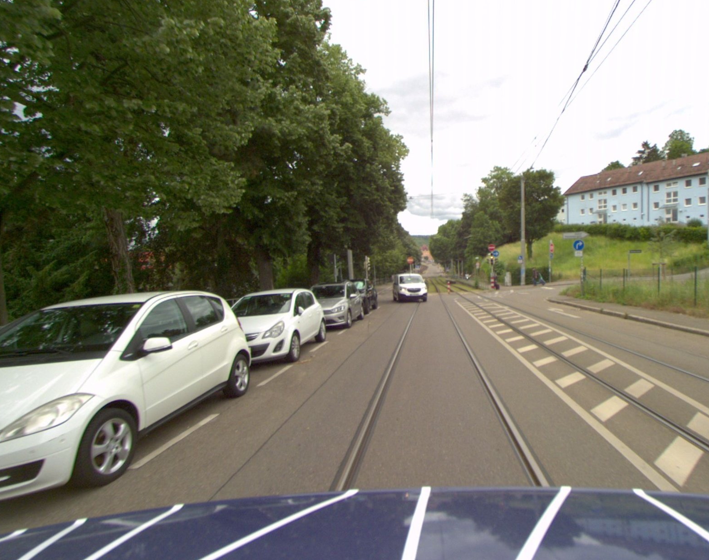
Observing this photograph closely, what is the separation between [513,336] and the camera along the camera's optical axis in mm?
10154

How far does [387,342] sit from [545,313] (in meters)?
7.86

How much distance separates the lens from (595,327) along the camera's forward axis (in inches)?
431

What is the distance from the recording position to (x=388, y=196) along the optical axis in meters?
24.7

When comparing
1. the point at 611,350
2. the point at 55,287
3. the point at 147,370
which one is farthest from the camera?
the point at 55,287

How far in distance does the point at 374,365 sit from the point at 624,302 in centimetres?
1366

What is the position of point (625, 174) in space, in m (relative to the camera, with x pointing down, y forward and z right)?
(-18.67, 65.31, 47.47)

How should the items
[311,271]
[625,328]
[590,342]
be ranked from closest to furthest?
[590,342] < [625,328] < [311,271]

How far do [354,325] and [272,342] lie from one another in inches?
297

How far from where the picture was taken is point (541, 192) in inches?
2004

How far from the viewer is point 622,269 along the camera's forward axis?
3594cm

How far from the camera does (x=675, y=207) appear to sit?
56547 millimetres

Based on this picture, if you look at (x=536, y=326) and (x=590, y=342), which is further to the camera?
(x=536, y=326)

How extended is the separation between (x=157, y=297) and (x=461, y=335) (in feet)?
71.6

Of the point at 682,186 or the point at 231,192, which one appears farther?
the point at 682,186

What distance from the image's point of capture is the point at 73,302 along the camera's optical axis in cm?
2152

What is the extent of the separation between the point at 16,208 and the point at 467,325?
10.5 m

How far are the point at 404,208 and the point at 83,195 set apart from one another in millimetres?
18196

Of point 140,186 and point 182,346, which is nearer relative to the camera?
point 182,346

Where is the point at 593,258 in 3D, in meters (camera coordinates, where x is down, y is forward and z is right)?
(-2.47, 43.48, 27.50)

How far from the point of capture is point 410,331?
1257 centimetres

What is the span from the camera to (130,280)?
1639cm

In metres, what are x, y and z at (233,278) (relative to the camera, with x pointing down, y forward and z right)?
(-0.08, 25.19, -6.57)
